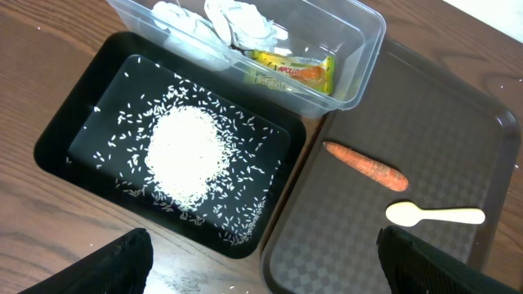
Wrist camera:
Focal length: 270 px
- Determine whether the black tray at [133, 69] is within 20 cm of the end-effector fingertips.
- no
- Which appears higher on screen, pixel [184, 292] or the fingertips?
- the fingertips
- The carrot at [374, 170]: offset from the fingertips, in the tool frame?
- right: 15.9 cm / down: 12.3 cm / forward: 25.4 cm
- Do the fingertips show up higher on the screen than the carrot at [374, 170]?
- no
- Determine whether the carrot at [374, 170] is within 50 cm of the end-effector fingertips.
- yes
